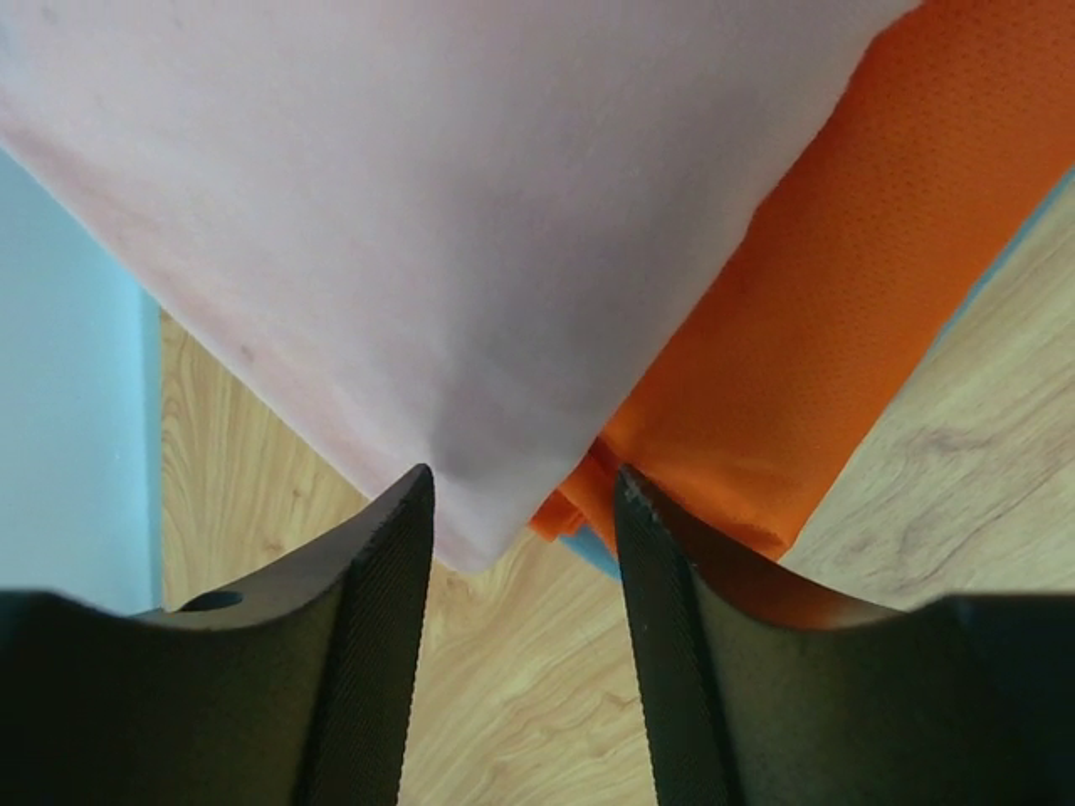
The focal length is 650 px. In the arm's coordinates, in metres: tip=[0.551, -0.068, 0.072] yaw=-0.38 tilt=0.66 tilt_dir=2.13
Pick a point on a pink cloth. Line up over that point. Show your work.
Pink cloth: at (439, 219)
Spot straight below the gripper: (539, 475)
Error right in the image: about -0.024 m
Error up in the image: about 0.057 m
Image right, in the arm's axes = (cos(yaw), sin(yaw)) = (cos(-0.38), sin(-0.38)) = (0.929, -0.371)
Image up, in the arm's axes = (-sin(yaw), cos(yaw)) = (0.371, 0.929)
Move = error right * image right + error up * image up = -0.024 * (0.929, -0.371) + 0.057 * (0.371, 0.929) = (-0.001, 0.062) m
Target = tip + move = (0.551, -0.068) + (-0.001, 0.062) = (0.550, -0.006) m
Length of the move = sqrt((-0.001)^2 + 0.062^2) = 0.062 m
Lined up before the move (within 0.02 m)? 0.062 >= 0.02, so no
